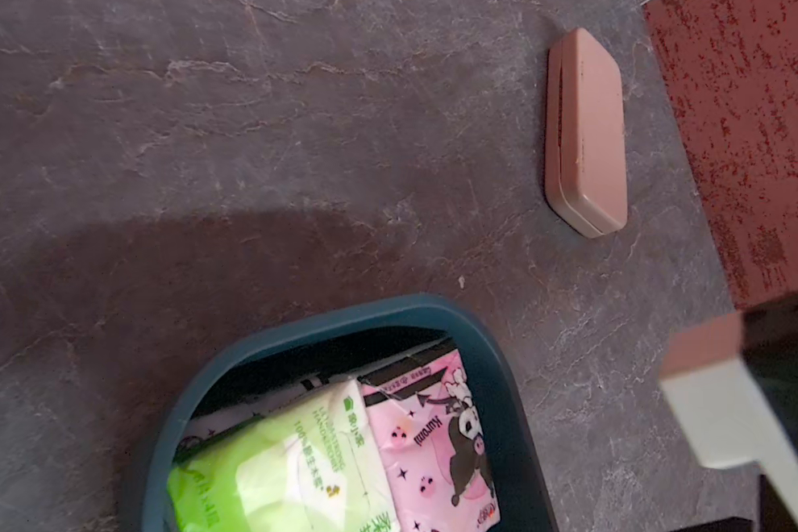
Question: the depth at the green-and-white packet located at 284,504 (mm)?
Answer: 164

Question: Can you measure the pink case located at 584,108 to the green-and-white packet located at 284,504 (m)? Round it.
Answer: 0.38

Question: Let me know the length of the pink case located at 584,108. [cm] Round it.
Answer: 17

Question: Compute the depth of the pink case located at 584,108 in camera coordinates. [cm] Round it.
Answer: 42

